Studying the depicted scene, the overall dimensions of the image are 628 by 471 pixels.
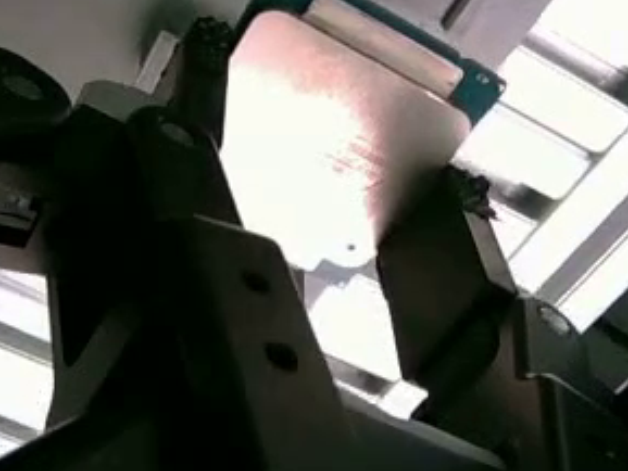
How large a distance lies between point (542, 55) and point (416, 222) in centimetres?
8.3

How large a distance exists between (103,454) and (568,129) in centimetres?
18.1

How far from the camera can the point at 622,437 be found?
0.326 feet

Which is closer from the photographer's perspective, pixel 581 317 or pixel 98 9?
pixel 98 9

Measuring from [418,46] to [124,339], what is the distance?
74 millimetres

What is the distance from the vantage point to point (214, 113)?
0.120 m

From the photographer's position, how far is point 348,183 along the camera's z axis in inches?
5.89

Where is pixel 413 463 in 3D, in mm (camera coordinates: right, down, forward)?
(10, 22, 85)

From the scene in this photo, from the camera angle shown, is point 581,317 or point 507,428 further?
point 581,317

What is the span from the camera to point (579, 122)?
22.5cm

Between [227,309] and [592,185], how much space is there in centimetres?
17.7

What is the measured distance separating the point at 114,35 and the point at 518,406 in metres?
0.138

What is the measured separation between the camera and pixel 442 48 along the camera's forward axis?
140mm

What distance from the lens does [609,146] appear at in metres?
0.229

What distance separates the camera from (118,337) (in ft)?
0.297

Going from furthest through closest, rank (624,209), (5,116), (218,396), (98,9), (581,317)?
(581,317) → (624,209) → (98,9) → (5,116) → (218,396)

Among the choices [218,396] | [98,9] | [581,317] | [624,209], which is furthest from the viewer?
[581,317]

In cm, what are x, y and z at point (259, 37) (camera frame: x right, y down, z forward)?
(-0.8, -3.1, 13.3)

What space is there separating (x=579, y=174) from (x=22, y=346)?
0.571 ft

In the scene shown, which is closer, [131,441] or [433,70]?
[131,441]

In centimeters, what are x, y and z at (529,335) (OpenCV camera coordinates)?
(2.8, 1.3, 11.5)

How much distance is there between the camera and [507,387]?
0.355 ft

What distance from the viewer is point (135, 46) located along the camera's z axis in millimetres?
201
